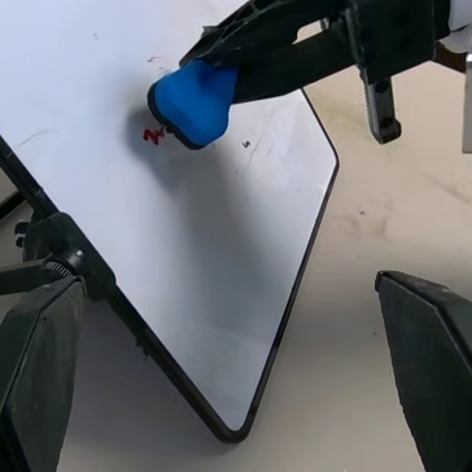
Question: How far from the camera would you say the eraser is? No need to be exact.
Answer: 12 cm

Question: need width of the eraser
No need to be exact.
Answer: 2 cm

